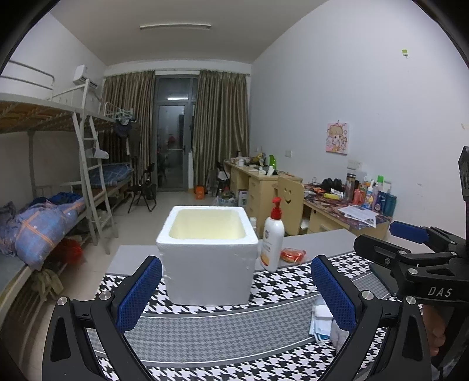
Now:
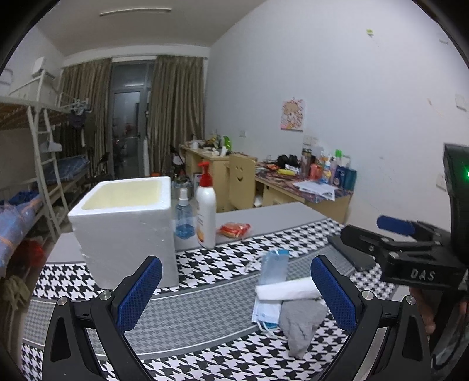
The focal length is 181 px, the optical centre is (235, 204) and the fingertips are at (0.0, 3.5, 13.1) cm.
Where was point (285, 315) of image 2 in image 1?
[334, 329]
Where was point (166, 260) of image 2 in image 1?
[244, 283]
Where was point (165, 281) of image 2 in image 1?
[235, 299]
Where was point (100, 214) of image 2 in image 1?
[193, 245]
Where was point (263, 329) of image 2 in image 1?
[318, 340]
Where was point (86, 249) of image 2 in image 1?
[169, 272]
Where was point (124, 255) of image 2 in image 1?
[207, 278]
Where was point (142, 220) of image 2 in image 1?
[234, 252]
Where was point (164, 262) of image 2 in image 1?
[242, 284]
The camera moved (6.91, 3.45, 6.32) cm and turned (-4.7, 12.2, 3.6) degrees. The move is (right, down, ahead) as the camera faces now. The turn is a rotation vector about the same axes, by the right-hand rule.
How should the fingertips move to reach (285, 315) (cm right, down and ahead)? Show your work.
Same point in image 1: (334, 329)
Lens distortion: too large to triangulate
Estimated depth ≈ 23.0 cm
Right of the camera ≈ 7.5 cm
Down from the camera ≈ 17.0 cm
From the fingertips = (right, down, depth) - fingertips = (7.5, 17.0, 23.0) - (0.0, 3.5, 13.1) = (7.5, 13.5, 9.9) cm
Between the fingers? no
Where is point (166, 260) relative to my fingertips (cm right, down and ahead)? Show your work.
Same point in image 1: (244, 283)
Lens distortion: too large to triangulate
Estimated depth ≈ 26.7 cm
Right of the camera ≈ -11.1 cm
Down from the camera ≈ 9.1 cm
From the fingertips = (right, down, depth) - fingertips = (-11.1, 9.1, 26.7) - (0.0, 3.5, 13.1) = (-11.1, 5.6, 13.6) cm
Between the fingers? no
